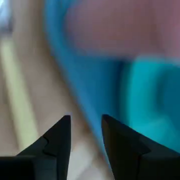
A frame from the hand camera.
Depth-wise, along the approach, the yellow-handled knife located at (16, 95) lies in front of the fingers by 4.9 cm.
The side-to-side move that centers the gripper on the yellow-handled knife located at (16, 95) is 6.2 cm to the left.
